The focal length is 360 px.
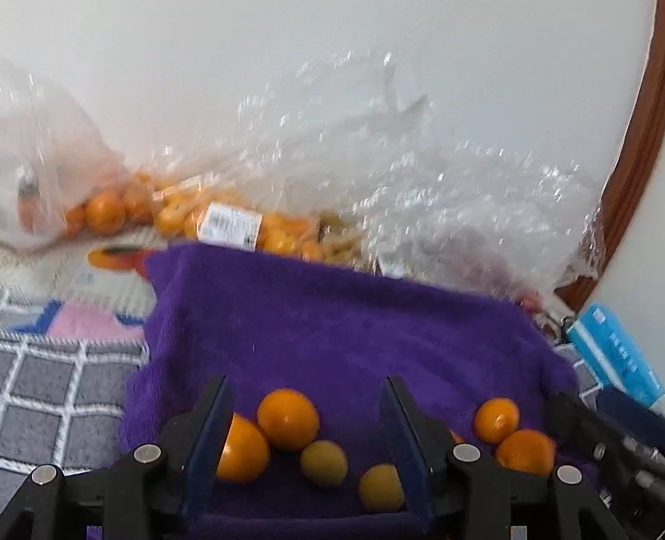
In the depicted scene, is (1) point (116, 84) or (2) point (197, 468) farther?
(1) point (116, 84)

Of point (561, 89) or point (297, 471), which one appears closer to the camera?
point (297, 471)

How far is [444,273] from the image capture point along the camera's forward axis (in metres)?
0.372

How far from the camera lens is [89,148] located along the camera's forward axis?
23.2 cm

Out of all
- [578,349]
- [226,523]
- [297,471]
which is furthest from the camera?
[578,349]

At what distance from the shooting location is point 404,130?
1.240ft

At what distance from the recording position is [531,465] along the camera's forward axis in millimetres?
177

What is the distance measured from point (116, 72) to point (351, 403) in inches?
15.44

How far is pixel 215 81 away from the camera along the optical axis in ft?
1.101

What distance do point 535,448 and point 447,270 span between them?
0.711ft

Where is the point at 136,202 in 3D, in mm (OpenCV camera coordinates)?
(-188, -68, 313)

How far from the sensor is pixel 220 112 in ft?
1.154

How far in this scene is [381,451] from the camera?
7.78 inches

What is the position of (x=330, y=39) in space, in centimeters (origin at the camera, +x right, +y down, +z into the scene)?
(0.2, -25.3, 34.1)

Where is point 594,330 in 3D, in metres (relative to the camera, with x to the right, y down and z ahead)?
(0.327, 0.069, 0.361)

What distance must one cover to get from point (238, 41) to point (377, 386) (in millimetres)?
355

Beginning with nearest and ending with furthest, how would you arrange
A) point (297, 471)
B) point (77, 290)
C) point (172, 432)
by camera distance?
point (172, 432), point (297, 471), point (77, 290)

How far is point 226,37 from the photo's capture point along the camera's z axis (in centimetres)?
31.4

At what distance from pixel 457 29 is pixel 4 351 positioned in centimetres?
53.8

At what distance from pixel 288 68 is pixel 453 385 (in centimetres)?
34.9

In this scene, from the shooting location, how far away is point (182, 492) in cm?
6.2

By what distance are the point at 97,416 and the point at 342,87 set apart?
31.2cm

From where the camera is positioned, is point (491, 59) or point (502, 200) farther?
point (491, 59)
